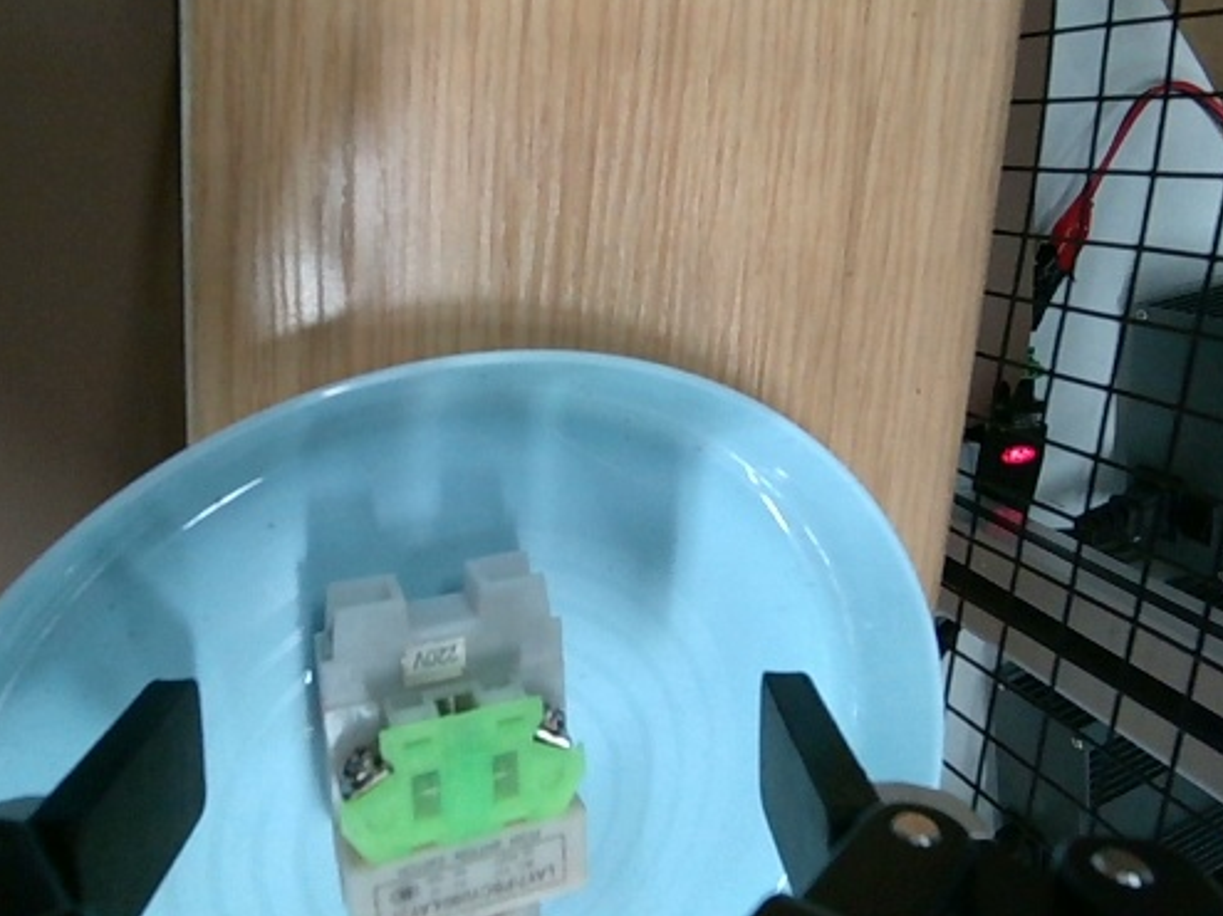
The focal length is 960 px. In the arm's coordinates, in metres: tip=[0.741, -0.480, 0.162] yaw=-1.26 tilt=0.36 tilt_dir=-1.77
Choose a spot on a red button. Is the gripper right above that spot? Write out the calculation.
Red button: at (451, 761)
Spot straight below the gripper: (487, 697)
Error right in the image ≈ -0.010 m
Error up in the image ≈ 0.002 m
Image right, in the arm's axes = (cos(yaw), sin(yaw)) = (cos(-1.26), sin(-1.26)) = (0.306, -0.952)
Image up, in the arm's axes = (-sin(yaw), cos(yaw)) = (0.952, 0.306)
Move = error right × image right + error up × image up = -0.010 × (0.306, -0.952) + 0.002 × (0.952, 0.306) = (-0.001, 0.010) m
Target = tip + move = (0.741, -0.480) + (-0.001, 0.010) = (0.740, -0.470) m
Distance to move = √((-0.001)² + 0.010²) = 0.010 m
Lined up (within 0.02 m)? 0.010 < 0.02, so yes
